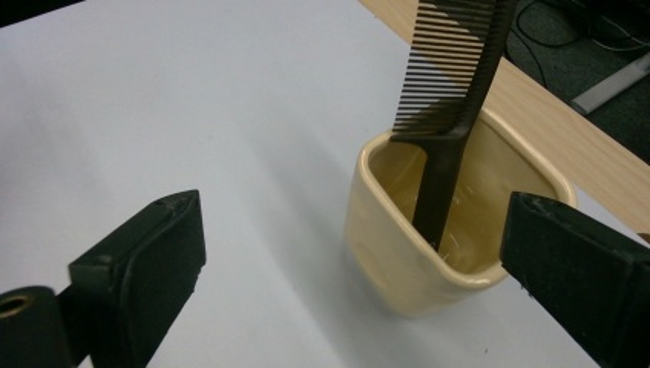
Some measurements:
Pixel <111, 95> and the comb located at <451, 100>: which is further from the camera?
pixel <111, 95>
Which has the larger distance to the camera, pixel <567, 80> or pixel <180, 26>?
pixel <567, 80>
Ranking pixel <48, 246> and pixel <238, 88> by distance from the camera, which comes out farther?
pixel <238, 88>
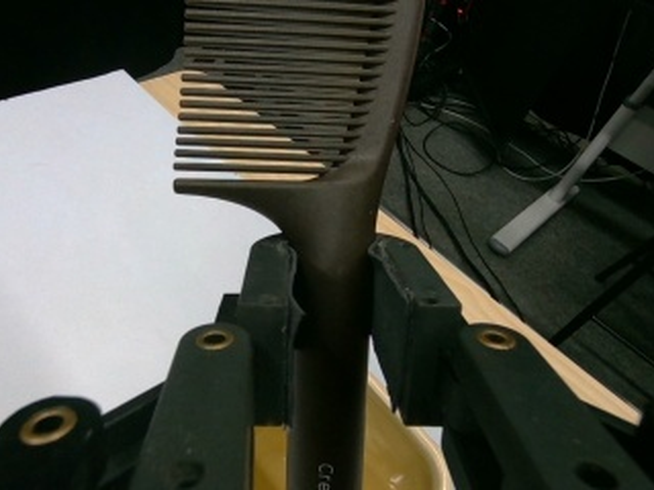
Pixel <121, 243> and the brown comb located at <311, 113>: which is further from the camera?
pixel <121, 243>
Which has the larger distance to the camera, pixel <223, 354> or pixel <356, 423>?
pixel <356, 423>
Ranking pixel <591, 158> and pixel <127, 150> by distance from the camera, which comes out farther?
pixel <591, 158>
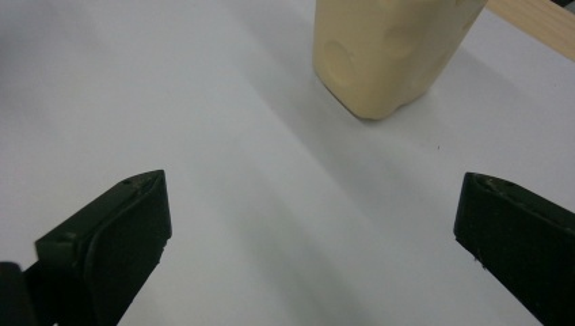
The cup located at <393, 52> and pixel <56, 53>: which is further from the camera?
pixel <56, 53>
Which has the larger distance to the camera, pixel <549, 295> or pixel <548, 50>?
pixel <548, 50>
Ranking pixel <533, 201> and pixel <463, 88> by distance from the camera, which comes out farther?
pixel <463, 88>
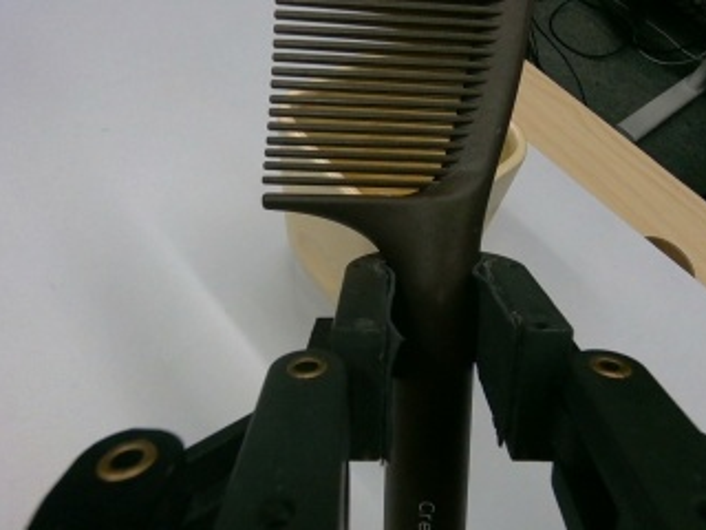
The comb located at <400, 109> and the cup located at <321, 250>: which is further from the camera?
the cup
Which has the larger distance to the camera, pixel <543, 100> or pixel <396, 166>?
pixel <543, 100>
Ranking pixel <87, 400> and pixel <396, 124> by distance from the camera, which comes out farther?
pixel <87, 400>
